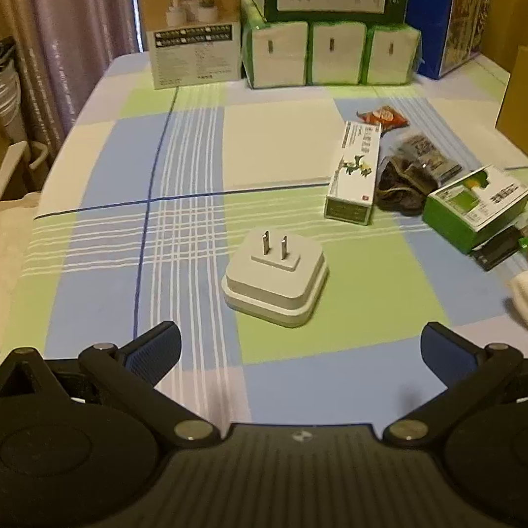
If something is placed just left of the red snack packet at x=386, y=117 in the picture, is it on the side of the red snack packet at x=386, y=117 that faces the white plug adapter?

yes

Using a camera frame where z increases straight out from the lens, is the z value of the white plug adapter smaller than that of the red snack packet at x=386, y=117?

yes

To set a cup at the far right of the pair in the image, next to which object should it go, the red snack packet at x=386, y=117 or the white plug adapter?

the red snack packet

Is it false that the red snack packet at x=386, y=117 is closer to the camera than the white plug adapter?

yes

